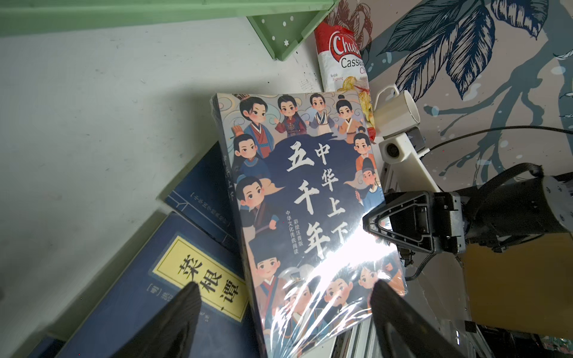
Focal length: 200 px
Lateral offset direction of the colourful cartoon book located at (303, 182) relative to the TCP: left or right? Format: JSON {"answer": "right"}
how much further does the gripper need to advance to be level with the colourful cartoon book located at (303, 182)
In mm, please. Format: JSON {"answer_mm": 122}
